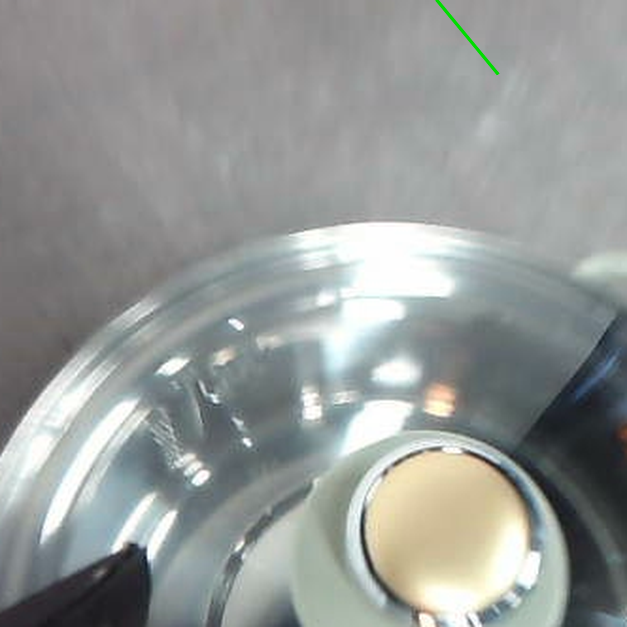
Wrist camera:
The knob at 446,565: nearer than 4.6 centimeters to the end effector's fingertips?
No.

